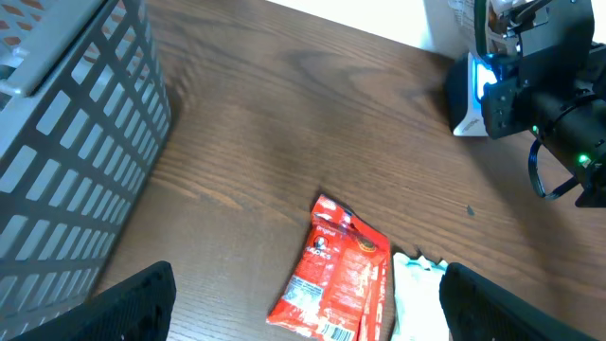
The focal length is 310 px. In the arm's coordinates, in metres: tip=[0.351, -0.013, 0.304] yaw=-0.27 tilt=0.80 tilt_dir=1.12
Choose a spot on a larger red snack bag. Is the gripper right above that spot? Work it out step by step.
Larger red snack bag: at (329, 307)
Spot straight below the gripper: (258, 276)
Offset right in the image ~ 0.082 m
Offset up in the image ~ -0.033 m
Image right, in the arm's axes = (cos(yaw), sin(yaw)) = (cos(-0.27), sin(-0.27)) = (0.964, -0.267)
Image up, in the arm's axes = (-sin(yaw), cos(yaw)) = (0.267, 0.964)
Move = offset right * image right + offset up * image up = 0.082 * (0.964, -0.267) + (-0.033) * (0.267, 0.964) = (0.070, -0.054) m
Goal = tip + move = (0.351, -0.013) + (0.070, -0.054) = (0.421, -0.067) m
Length of the move = sqrt(0.070**2 + (-0.054)**2) = 0.088 m
Lined up (within 0.02 m)? 0.088 >= 0.02, so no
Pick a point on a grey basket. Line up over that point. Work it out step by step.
Grey basket: at (85, 114)
Spot straight below the gripper: (258, 276)
Offset right in the image ~ -0.128 m
Offset up in the image ~ 0.100 m
Image right, in the arm's axes = (cos(yaw), sin(yaw)) = (cos(-0.27), sin(-0.27)) = (0.964, -0.267)
Image up, in the arm's axes = (-sin(yaw), cos(yaw)) = (0.267, 0.964)
Move = offset right * image right + offset up * image up = -0.128 * (0.964, -0.267) + 0.100 * (0.267, 0.964) = (-0.097, 0.131) m
Goal = tip + move = (0.351, -0.013) + (-0.097, 0.131) = (0.254, 0.118) m
Length of the move = sqrt((-0.097)**2 + 0.131**2) = 0.163 m
Lined up before moving (within 0.02 m)? 0.163 >= 0.02, so no
